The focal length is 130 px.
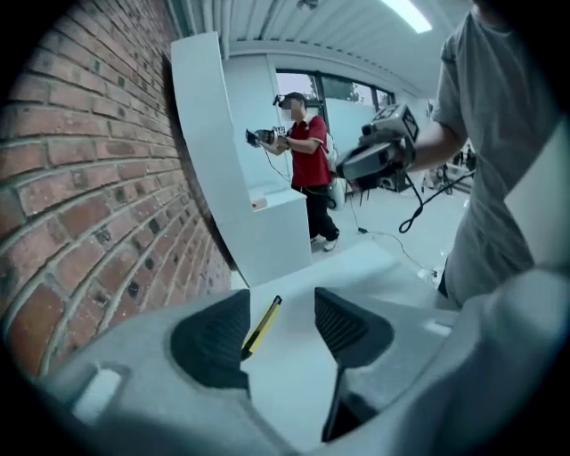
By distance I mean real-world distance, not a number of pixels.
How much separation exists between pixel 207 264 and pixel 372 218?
202.9cm

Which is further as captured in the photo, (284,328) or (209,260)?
(209,260)

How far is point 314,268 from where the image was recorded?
0.382 metres

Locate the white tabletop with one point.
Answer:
(293,392)

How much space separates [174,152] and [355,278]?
2.951 feet

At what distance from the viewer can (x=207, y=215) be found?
2.675ft

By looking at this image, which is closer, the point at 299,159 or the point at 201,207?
the point at 201,207

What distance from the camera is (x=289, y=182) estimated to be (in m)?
2.067

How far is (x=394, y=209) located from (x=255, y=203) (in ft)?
7.160

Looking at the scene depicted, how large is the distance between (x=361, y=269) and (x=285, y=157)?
6.384ft

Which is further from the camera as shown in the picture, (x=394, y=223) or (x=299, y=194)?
(x=394, y=223)

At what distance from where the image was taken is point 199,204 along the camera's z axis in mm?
717

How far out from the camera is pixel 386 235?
4.606 ft

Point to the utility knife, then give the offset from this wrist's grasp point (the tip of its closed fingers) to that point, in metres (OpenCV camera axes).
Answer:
[263, 321], offset (-0.055, 0.161, 0.154)

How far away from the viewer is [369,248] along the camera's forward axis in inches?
16.03

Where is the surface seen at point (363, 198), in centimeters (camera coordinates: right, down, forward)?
(151.0, -54.4, 231.4)

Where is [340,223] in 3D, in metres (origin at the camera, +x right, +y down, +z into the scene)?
(0.785, -0.038, 1.792)

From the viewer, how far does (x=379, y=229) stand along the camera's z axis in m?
1.521

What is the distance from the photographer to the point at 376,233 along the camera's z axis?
147.2 cm
